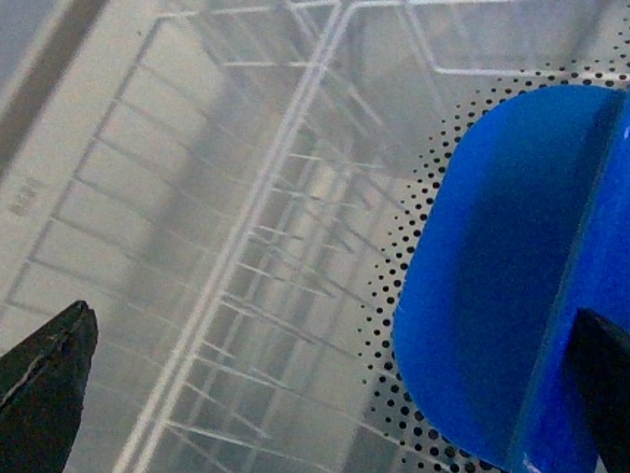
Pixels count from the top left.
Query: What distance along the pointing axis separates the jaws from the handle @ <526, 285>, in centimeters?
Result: 0.9 cm
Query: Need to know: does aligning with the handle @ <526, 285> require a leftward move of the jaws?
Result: no
